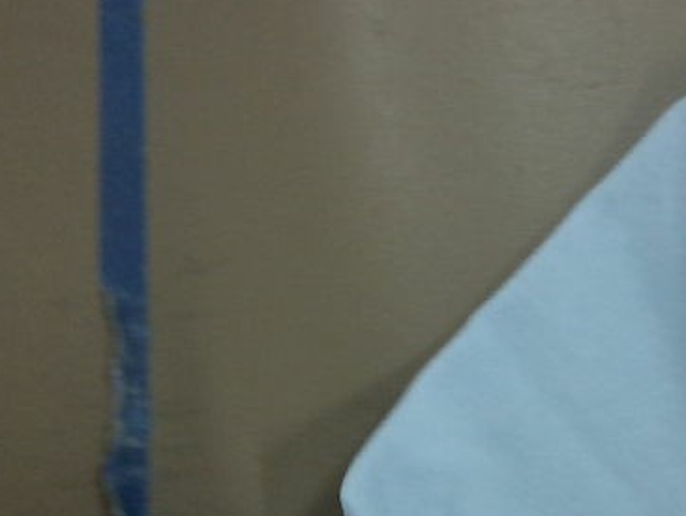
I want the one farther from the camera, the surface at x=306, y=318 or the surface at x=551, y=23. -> The surface at x=551, y=23
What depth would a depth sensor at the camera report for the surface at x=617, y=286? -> 220 millimeters
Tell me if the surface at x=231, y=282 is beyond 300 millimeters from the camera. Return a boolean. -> False
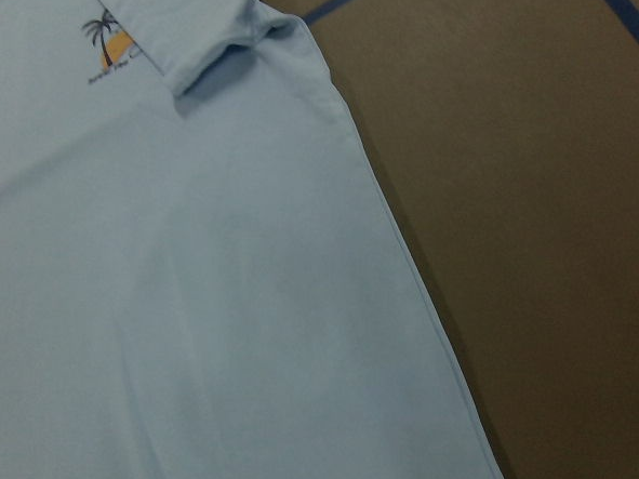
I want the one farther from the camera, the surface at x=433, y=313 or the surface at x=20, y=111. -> The surface at x=20, y=111
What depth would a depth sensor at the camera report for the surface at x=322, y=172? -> 313 millimeters
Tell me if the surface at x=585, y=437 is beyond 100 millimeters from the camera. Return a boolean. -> True
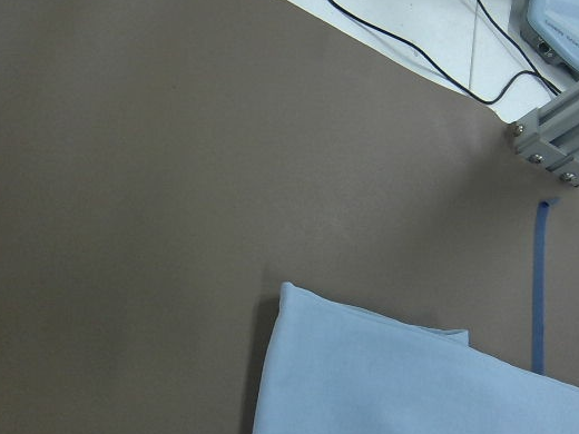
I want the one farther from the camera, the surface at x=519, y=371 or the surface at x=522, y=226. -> The surface at x=522, y=226
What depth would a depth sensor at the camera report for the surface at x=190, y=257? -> 264 millimeters
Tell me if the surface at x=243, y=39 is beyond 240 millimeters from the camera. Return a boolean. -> True
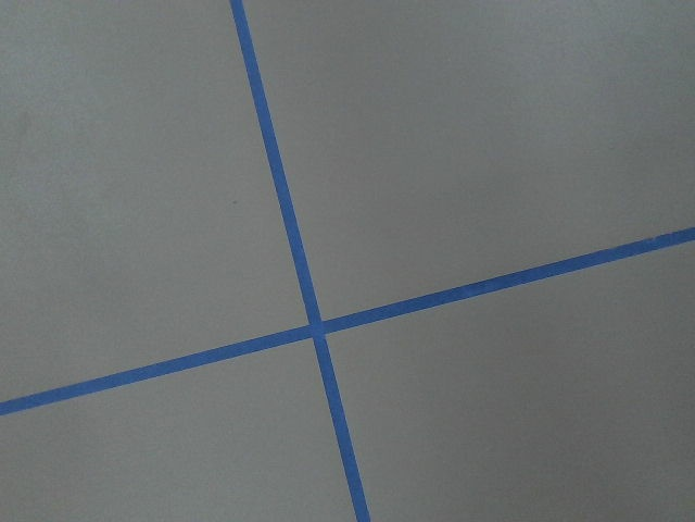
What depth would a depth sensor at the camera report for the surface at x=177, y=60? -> 414 millimeters
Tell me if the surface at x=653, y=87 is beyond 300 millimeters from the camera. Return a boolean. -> True
